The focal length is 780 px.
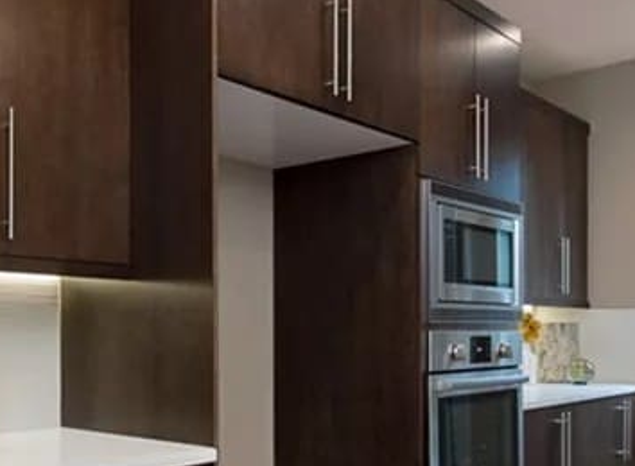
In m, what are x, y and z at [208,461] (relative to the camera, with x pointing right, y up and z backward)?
(-0.27, -0.56, -1.84)

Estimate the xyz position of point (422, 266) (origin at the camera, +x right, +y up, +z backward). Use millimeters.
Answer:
(351, -122, -2695)

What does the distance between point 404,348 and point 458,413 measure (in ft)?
1.19

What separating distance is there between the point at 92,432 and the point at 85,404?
0.31 ft

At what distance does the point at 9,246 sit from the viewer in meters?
1.84

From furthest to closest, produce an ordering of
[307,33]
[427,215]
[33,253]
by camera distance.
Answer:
[427,215] > [307,33] > [33,253]

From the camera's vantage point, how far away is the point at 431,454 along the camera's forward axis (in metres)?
2.63

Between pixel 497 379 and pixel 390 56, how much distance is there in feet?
4.19

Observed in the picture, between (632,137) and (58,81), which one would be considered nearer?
(58,81)

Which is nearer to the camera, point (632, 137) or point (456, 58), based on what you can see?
point (456, 58)

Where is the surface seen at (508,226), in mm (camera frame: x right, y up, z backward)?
(755, 10, -3218)

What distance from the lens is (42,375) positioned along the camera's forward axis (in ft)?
7.21

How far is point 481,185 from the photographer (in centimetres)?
306

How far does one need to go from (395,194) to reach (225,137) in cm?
62

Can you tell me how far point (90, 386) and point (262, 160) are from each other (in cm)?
115

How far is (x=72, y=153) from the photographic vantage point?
1.99m

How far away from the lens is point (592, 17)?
13.6 ft

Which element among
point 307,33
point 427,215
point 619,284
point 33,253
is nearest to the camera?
point 33,253

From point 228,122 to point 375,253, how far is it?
2.39 ft

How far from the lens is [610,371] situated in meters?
4.60

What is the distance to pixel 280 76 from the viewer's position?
7.27 feet

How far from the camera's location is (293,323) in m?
2.98

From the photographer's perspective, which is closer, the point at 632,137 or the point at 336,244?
the point at 336,244
